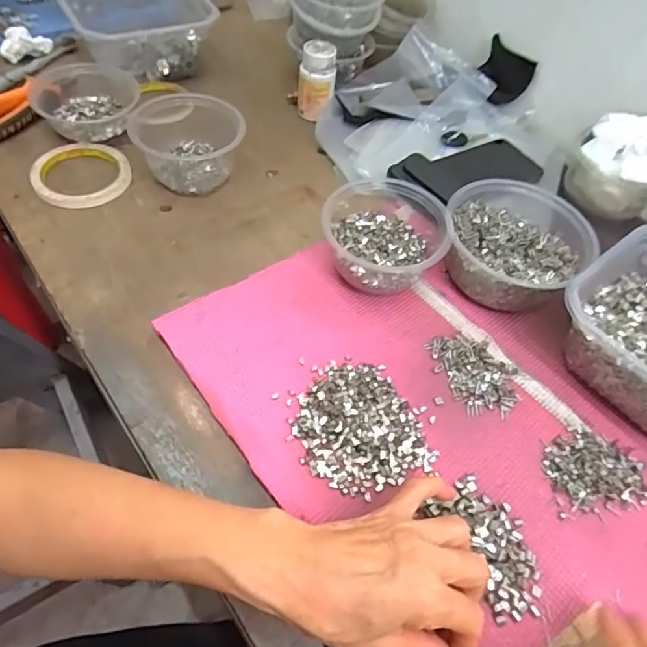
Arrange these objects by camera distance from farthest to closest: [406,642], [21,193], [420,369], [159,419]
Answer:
[21,193], [420,369], [159,419], [406,642]

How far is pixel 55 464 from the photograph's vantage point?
31.3 centimetres

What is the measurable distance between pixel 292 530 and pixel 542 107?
0.621 m

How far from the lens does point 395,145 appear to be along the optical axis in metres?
0.605

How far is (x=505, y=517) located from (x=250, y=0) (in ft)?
2.785

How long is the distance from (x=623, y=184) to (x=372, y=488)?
0.409 metres

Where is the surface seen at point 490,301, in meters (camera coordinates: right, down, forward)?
(0.153, -0.020, 0.458)

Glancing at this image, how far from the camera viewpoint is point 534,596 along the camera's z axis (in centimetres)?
33.2

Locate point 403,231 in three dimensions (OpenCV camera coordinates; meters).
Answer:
(0.078, -0.089, 0.483)

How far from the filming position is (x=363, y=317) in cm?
45.8

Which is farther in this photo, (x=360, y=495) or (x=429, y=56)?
(x=429, y=56)

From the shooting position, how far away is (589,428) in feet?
1.349

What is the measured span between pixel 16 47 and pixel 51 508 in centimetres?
60.5

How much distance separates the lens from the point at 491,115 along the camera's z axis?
0.652 meters

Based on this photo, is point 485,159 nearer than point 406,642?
No

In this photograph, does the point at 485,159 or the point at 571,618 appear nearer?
the point at 571,618

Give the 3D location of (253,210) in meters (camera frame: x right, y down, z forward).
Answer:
(-0.075, -0.122, 0.539)

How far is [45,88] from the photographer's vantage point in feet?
1.905

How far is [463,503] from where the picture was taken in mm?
358

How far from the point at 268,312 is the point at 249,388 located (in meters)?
0.075

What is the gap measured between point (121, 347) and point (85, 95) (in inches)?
14.21

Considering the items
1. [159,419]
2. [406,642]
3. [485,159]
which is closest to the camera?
[406,642]

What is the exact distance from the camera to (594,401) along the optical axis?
0.429m
